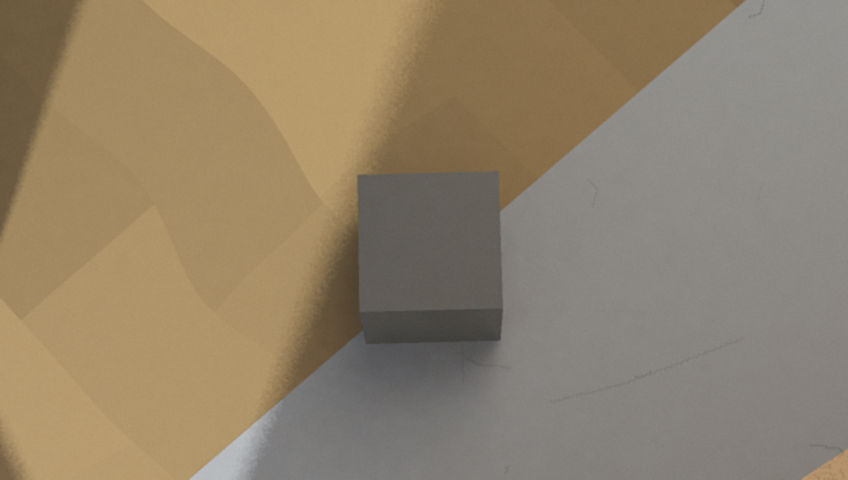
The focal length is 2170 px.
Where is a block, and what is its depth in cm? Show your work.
Pixel: (430, 257)
Edge pixels: (359, 259), (500, 255)
Size in pixels = sqrt((500 - 359)**2 + (259 - 255)**2) = 141 px
Physical size ~ 4.0 cm
Depth = focal length * physical size / size in pixels = 2170 * 4.0 / 141 = 61.6 cm
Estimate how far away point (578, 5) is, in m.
0.675
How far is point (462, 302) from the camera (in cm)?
60.8
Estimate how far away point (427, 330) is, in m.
0.632
